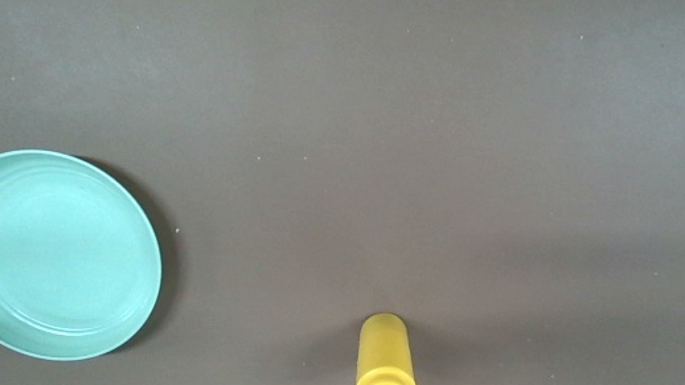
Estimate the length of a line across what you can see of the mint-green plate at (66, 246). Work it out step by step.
Physical span ~ 19.6 cm
Opposite edges: (67, 155), (67, 359)
Span in pixels = 359 - 155 = 204 px
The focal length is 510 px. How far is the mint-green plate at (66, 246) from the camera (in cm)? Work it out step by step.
Depth = focal length * physical span / span in pixels = 510 * 19.6 / 204 = 49.0 cm
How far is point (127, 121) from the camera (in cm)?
46.5
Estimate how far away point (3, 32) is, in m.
0.444
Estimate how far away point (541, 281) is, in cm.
51.6
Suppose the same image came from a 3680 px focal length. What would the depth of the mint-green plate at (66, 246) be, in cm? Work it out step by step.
Depth = focal length * physical span / span in pixels = 3680 * 19.6 / 204 = 353.6 cm
